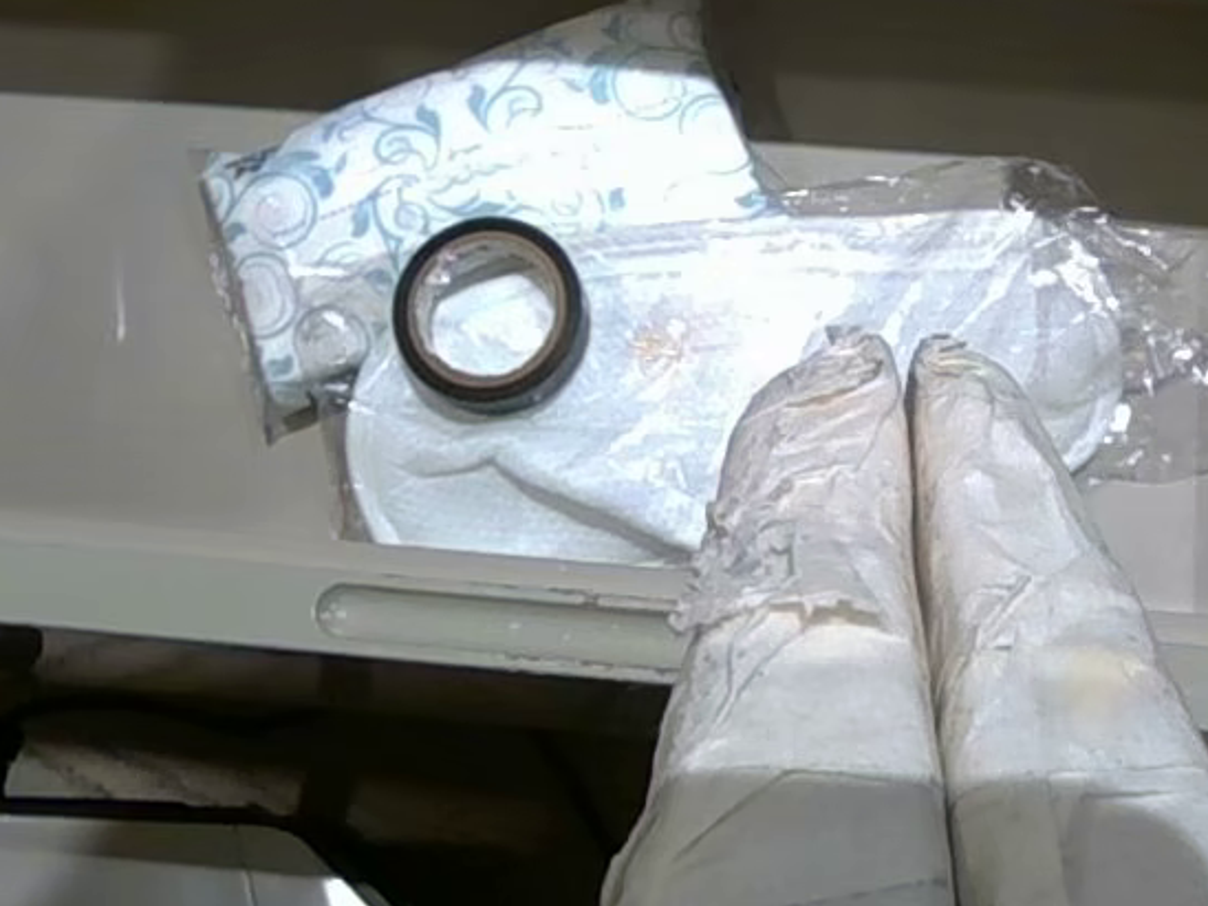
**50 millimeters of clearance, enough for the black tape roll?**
no

